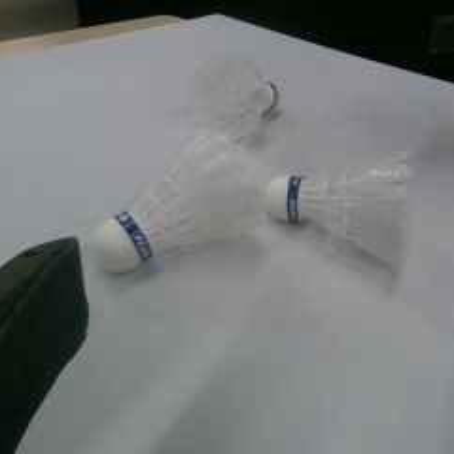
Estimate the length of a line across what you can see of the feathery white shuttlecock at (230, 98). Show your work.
True size ~ 6.4 cm
Opposite edges: (200, 68), (257, 126)
Size in pixels = sqrt((257 - 200)**2 + (126 - 68)**2) = 81 px
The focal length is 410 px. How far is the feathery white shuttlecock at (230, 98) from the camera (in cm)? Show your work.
Distance = focal length * true size / size in pixels = 410 * 6.4 / 81 = 32.4 cm
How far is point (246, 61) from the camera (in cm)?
29.8
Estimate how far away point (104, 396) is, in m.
0.153
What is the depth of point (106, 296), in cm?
18.9
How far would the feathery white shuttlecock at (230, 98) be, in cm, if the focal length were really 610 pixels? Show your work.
Distance = focal length * true size / size in pixels = 610 * 6.4 / 81 = 48.2 cm
